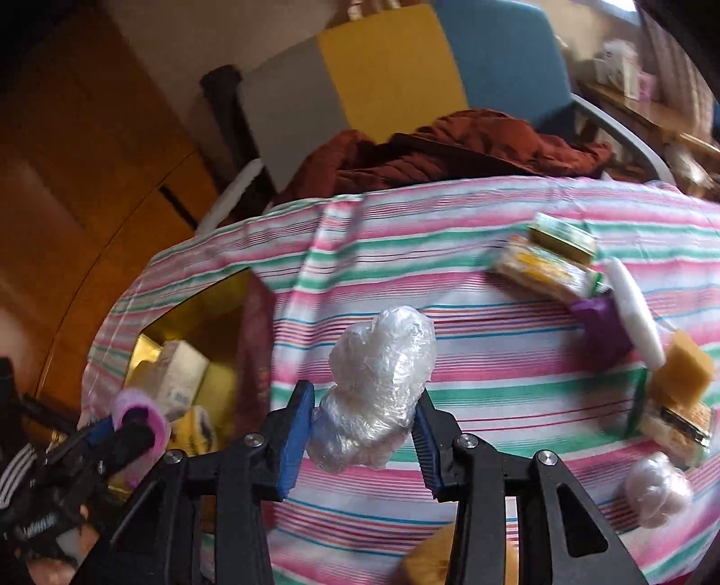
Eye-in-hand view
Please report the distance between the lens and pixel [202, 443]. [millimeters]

It's about 211 millimeters away.

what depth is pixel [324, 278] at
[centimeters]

It's roughly 32.9 centimeters from the lens.

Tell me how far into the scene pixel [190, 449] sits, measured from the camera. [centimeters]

It's roughly 20.7 centimeters from the lens.

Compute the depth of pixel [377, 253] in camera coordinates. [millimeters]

310 millimeters or so.

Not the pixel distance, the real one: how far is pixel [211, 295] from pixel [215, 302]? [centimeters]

I'd say 1.4 centimeters.

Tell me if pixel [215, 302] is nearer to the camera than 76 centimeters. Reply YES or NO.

YES

